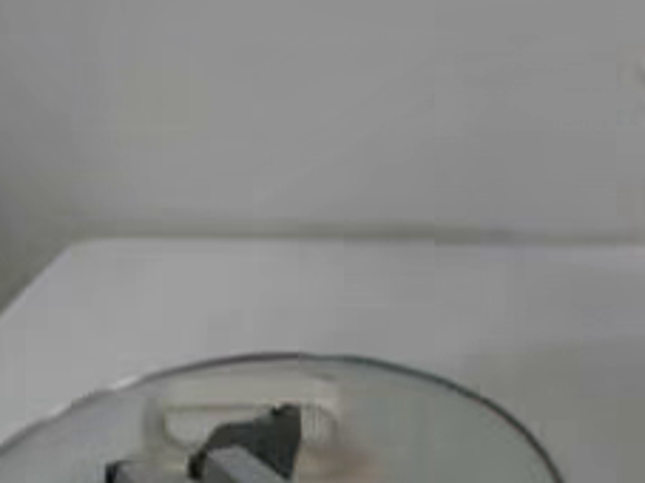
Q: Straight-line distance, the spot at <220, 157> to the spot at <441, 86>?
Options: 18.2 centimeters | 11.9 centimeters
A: 18.2 centimeters
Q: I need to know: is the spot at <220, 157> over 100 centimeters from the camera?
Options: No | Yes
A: No
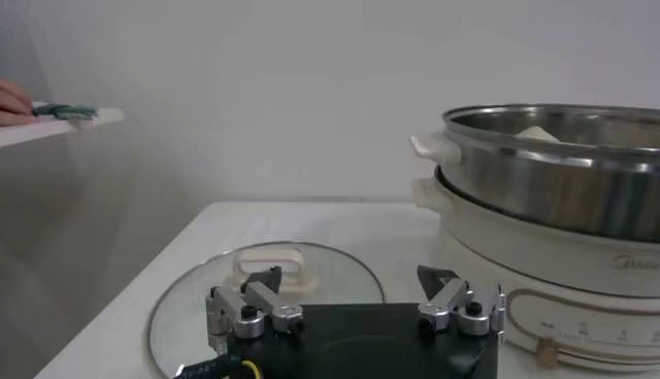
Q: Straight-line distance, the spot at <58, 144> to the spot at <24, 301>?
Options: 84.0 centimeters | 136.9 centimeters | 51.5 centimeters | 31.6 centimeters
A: 51.5 centimeters
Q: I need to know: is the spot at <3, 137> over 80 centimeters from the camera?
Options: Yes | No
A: No
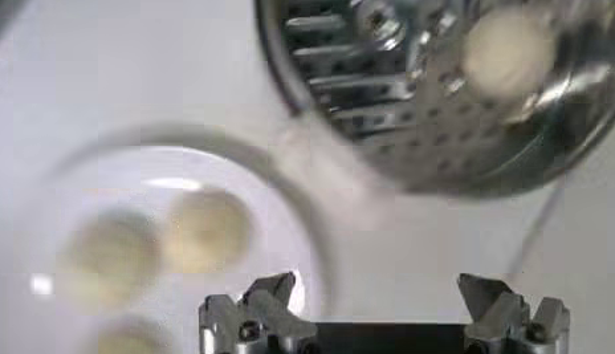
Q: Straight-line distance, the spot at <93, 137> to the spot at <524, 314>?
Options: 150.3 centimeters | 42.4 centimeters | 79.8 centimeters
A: 42.4 centimeters
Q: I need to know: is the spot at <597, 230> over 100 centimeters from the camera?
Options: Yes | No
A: No
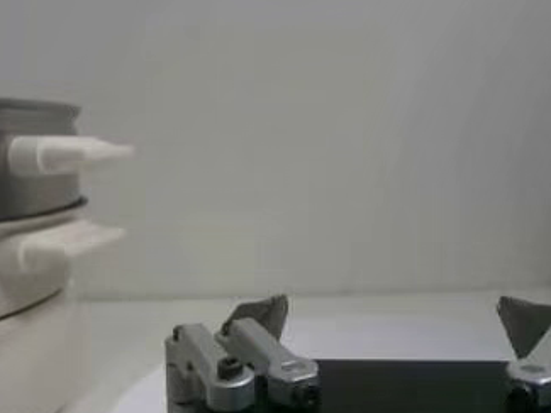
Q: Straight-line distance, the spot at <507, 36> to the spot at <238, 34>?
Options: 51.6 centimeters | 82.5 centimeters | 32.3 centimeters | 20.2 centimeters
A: 32.3 centimeters
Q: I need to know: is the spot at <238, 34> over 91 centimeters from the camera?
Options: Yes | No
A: No
